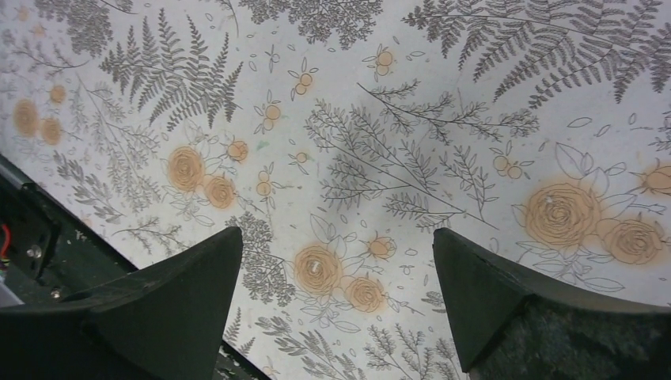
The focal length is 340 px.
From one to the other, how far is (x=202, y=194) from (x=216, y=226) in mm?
30

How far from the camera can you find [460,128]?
229mm

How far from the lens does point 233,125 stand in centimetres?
28.3

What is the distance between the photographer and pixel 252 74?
27.4 centimetres

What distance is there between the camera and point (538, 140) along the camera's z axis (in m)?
0.214

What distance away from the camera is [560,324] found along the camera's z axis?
6.4cm

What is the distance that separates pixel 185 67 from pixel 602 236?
334mm

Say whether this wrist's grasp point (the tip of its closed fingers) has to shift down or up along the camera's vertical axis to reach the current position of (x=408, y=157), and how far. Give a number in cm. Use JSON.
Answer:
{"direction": "up", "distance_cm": 4.3}

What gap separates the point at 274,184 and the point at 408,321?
0.146 meters

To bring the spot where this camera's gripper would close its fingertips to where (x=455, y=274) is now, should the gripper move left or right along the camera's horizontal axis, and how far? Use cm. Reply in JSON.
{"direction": "right", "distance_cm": 4.3}

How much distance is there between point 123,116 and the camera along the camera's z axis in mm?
319

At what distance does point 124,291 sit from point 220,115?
231 mm

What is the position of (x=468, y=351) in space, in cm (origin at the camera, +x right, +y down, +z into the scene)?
(4.2, 5.0, 11.0)

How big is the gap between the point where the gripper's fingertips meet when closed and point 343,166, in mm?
113

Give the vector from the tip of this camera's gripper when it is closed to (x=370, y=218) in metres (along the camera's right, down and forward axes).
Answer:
(0.024, 0.000, 0.103)

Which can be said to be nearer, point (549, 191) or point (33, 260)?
point (549, 191)

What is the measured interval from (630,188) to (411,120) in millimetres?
136

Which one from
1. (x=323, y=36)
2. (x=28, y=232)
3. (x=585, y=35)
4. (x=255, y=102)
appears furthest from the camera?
(x=28, y=232)

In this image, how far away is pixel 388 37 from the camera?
238 millimetres

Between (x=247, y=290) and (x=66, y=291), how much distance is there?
221mm

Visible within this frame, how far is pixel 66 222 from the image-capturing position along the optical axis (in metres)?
0.356

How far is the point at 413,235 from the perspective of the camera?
0.244 metres

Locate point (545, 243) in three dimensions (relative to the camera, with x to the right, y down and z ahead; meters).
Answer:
(0.132, 0.031, 0.218)

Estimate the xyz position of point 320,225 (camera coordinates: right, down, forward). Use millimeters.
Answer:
(-14, 24, 266)

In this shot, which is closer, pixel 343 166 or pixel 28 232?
pixel 343 166

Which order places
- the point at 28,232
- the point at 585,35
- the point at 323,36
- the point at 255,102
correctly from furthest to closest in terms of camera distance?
the point at 28,232
the point at 255,102
the point at 323,36
the point at 585,35

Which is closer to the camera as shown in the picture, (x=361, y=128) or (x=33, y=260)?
(x=361, y=128)
